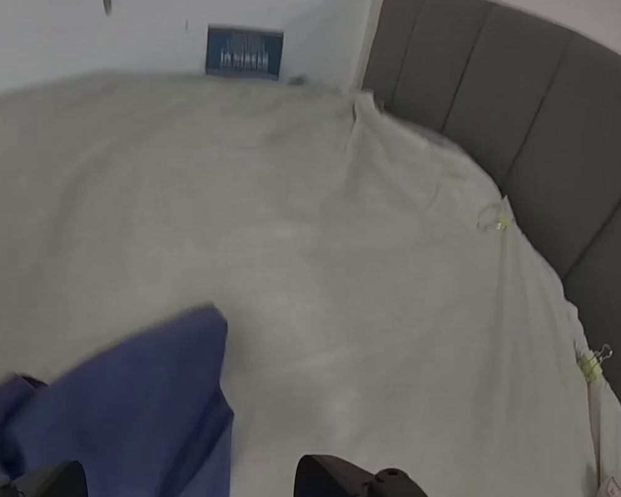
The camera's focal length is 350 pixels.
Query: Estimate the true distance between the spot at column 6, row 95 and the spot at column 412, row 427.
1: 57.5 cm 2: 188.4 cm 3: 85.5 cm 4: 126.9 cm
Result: 3
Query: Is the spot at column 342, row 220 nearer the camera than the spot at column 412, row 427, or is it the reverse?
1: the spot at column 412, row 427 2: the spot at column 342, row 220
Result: 1
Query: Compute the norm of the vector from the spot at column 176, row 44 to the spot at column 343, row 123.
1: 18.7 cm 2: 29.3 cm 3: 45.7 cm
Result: 3
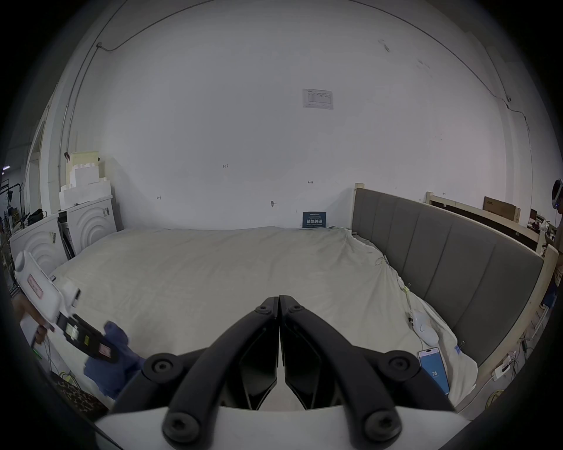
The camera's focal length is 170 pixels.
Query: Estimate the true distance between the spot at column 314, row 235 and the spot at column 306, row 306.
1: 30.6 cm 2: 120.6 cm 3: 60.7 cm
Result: 3
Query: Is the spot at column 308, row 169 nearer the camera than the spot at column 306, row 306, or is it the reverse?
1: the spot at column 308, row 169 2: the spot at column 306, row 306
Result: 2
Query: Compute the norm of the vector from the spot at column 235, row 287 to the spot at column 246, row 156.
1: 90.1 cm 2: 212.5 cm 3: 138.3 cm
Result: 1
